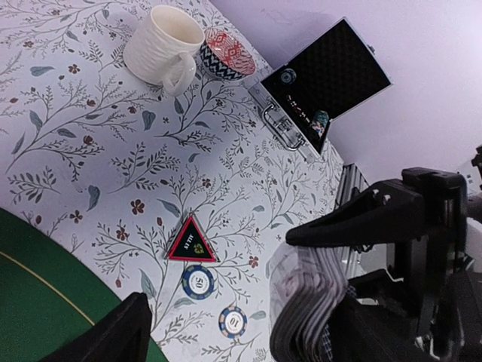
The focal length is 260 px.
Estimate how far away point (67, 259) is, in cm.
18.8
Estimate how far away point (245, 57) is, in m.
0.466
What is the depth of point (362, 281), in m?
0.157
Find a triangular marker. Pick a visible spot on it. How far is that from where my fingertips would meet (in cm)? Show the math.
Where the fingertips would meet: pixel (240, 308), depth ≈ 9.4 cm
Triangular marker: pixel (191, 246), depth ≈ 27.7 cm
Forward = object depth - fingertip depth = 27.7 - 9.4 = 18.3 cm
Right of the fingertips ≈ -5.3 cm
Down from the fingertips ≈ 2.5 cm
Distance = sqrt(forward^2 + right^2 + down^2) = sqrt(18.3^2 + (-5.3)^2 + 2.5^2) = 19.2 cm
